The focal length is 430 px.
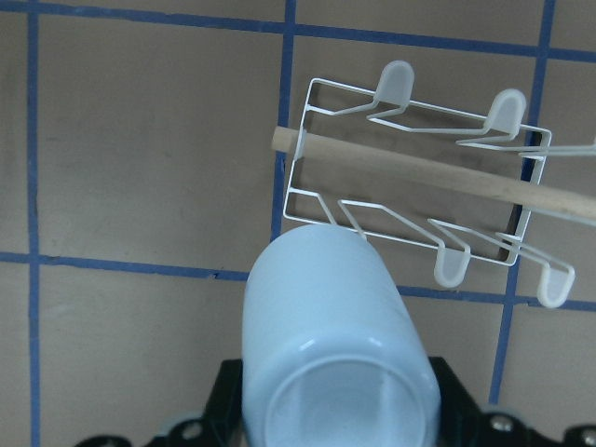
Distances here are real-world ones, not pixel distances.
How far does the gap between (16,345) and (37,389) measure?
0.052 m

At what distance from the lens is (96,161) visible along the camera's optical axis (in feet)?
1.363

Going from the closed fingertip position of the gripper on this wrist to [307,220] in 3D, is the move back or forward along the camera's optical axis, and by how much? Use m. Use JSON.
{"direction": "forward", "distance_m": 0.256}

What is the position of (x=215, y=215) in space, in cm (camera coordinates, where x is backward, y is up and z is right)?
(-42.2, 0.8, -8.2)

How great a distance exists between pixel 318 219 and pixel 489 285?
0.182m

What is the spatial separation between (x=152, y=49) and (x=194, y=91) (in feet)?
0.175

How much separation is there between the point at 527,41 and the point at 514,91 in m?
0.047

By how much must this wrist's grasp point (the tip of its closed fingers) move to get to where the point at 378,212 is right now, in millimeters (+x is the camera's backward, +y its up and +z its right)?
(-259, 68, 64)

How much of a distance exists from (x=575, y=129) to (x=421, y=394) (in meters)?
0.391

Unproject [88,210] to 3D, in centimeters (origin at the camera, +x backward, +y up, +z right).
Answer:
(-42.2, 1.2, -20.6)

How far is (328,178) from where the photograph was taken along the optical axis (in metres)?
0.414

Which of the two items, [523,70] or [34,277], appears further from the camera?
[34,277]

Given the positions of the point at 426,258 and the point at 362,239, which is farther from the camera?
the point at 426,258

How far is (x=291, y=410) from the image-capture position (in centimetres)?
11.8

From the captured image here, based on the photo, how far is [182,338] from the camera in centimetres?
43.9

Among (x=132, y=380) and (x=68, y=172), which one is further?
(x=132, y=380)

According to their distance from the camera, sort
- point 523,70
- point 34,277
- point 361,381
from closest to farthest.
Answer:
point 361,381, point 523,70, point 34,277

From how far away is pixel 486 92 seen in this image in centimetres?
40.3

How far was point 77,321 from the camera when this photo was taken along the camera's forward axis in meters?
0.438

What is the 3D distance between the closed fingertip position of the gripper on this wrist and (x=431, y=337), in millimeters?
307

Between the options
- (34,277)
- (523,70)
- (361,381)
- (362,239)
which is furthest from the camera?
(34,277)

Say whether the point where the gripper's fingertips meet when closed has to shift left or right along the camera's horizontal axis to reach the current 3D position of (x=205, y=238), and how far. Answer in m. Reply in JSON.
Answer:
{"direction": "left", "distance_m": 0.105}

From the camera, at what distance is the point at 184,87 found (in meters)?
0.405

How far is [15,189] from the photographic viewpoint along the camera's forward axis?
420 millimetres

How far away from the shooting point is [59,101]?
16.04 inches

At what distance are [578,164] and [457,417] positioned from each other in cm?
38.1

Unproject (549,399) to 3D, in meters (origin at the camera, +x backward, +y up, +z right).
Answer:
(-0.444, -0.182, 0.257)
